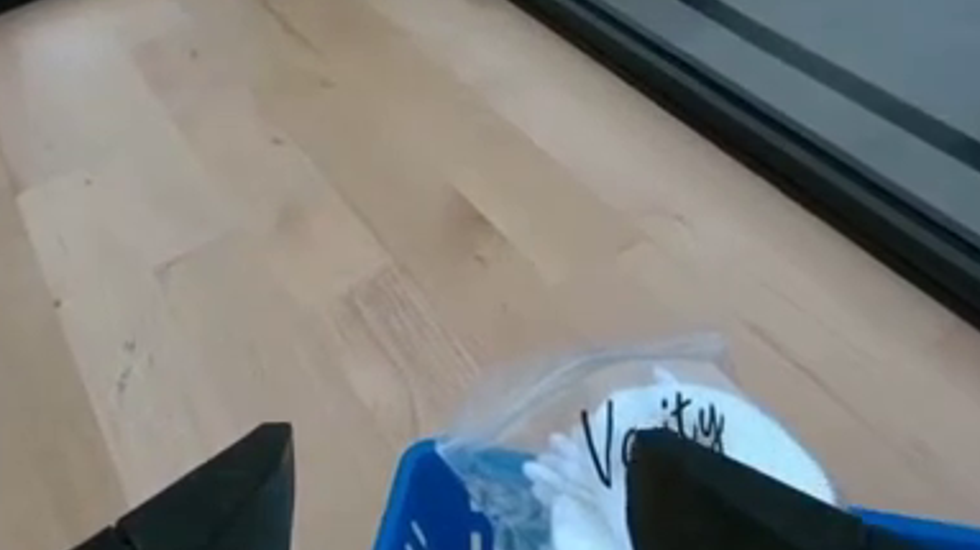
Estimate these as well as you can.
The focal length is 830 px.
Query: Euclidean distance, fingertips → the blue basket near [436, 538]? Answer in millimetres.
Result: About 129 millimetres from the blue basket near [436, 538].
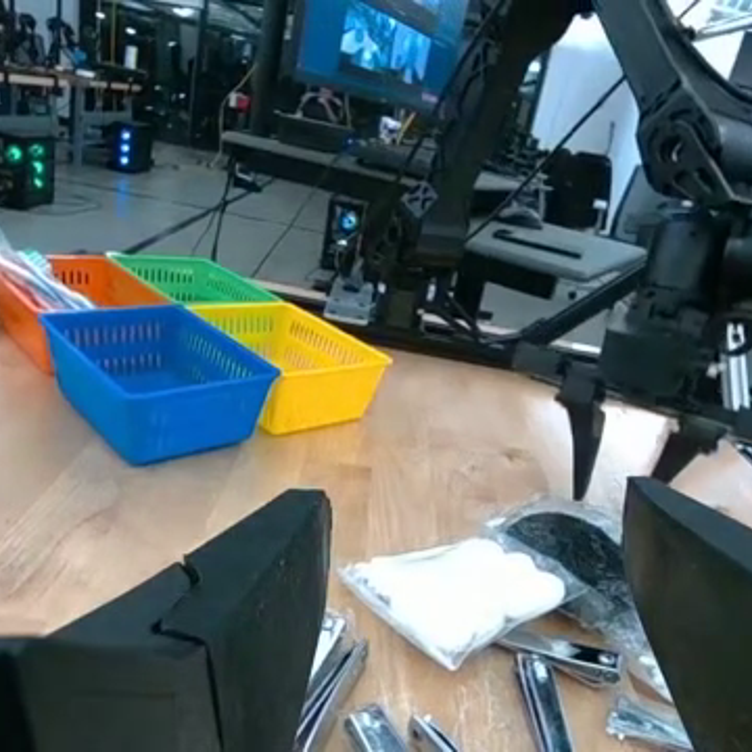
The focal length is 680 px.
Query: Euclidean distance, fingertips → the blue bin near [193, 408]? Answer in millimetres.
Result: About 360 millimetres from the blue bin near [193, 408].
